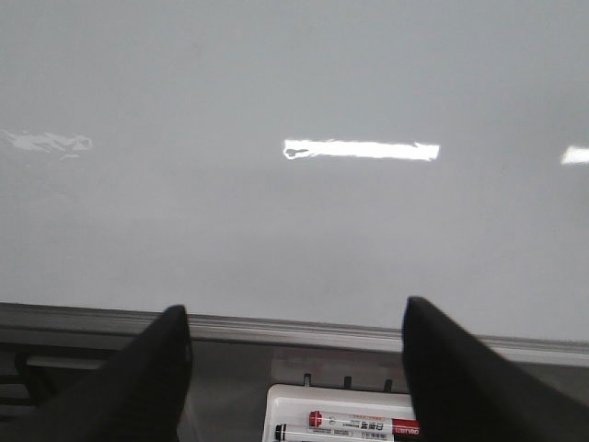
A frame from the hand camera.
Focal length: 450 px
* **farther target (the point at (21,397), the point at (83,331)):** point at (21,397)
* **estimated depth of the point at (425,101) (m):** 0.322
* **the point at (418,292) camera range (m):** 0.339
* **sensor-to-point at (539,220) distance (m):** 0.326
